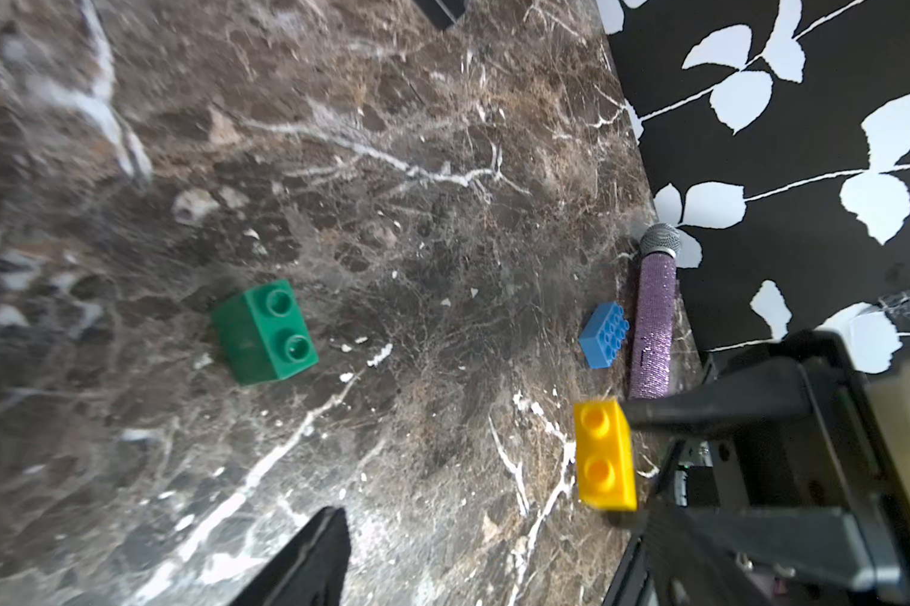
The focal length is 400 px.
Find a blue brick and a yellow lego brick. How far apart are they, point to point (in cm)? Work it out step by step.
Blue brick: at (604, 336), depth ~ 36.8 cm
Yellow lego brick: at (607, 491), depth ~ 13.8 cm
Difference across the image ~ 6.8 cm
Depth difference = 36.8 - 13.8 = 23.0 cm
Straight-line distance = sqrt(difference across the image**2 + depth difference**2) = sqrt(6.8**2 + 23.0**2) = 24.0 cm
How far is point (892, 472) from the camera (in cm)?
14.7
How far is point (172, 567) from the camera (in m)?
0.138
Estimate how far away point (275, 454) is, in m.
0.169
